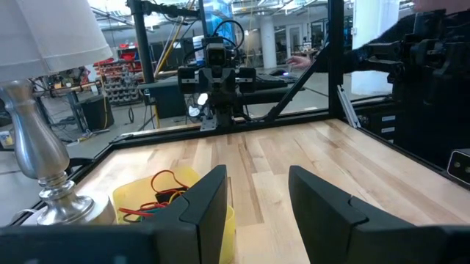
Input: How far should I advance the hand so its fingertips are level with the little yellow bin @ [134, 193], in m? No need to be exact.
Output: roughly 0.20m
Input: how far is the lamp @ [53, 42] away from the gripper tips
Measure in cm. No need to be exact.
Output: roughly 27cm
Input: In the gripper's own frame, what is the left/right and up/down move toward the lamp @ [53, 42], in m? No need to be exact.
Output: left: 0.21m and up: 0.06m
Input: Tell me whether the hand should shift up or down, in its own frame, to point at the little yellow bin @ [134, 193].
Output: down
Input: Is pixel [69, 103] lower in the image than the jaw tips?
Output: no
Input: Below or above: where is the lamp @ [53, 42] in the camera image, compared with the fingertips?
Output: above
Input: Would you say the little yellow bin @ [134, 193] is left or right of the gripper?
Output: left
